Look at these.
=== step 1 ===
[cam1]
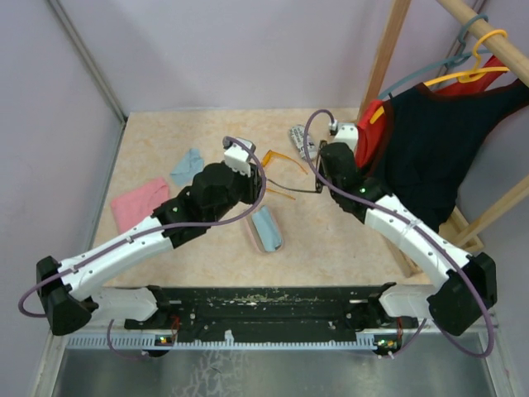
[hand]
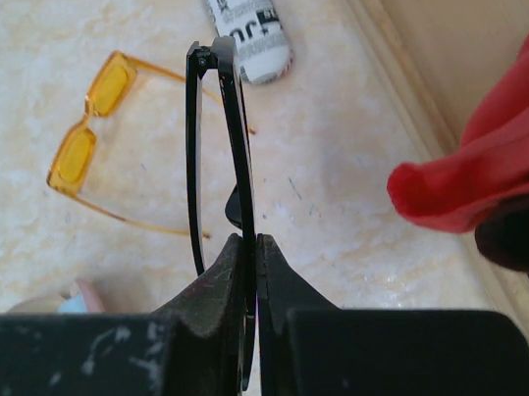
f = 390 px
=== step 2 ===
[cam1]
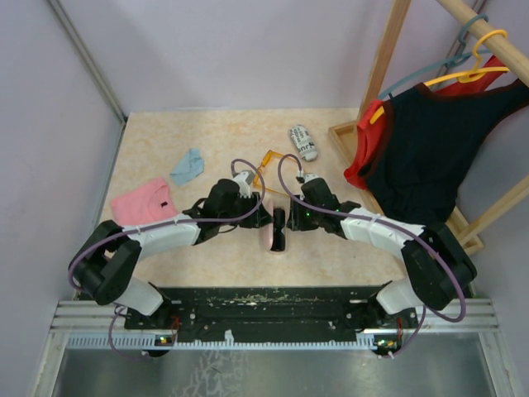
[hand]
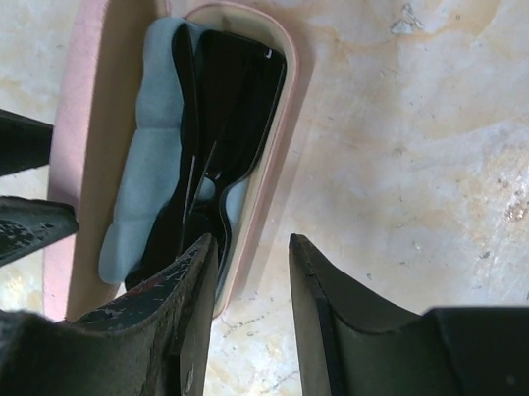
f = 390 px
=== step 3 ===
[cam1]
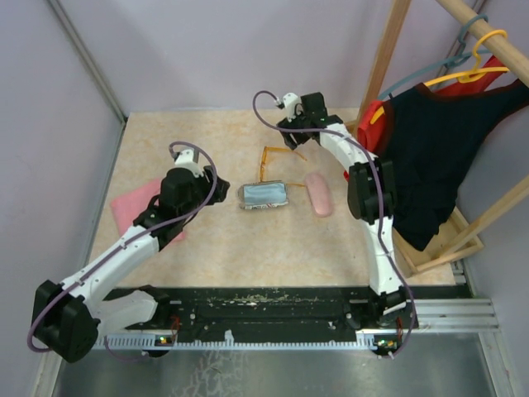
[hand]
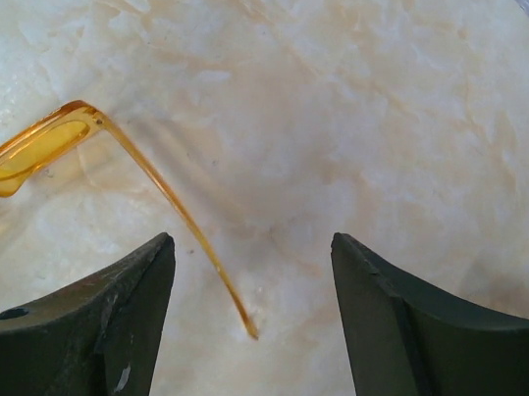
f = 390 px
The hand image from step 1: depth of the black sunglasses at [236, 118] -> It's about 98 millimetres away.
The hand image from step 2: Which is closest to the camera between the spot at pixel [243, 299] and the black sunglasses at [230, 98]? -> The black sunglasses at [230, 98] is nearer.
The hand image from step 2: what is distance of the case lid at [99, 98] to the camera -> Maybe 124 millimetres.
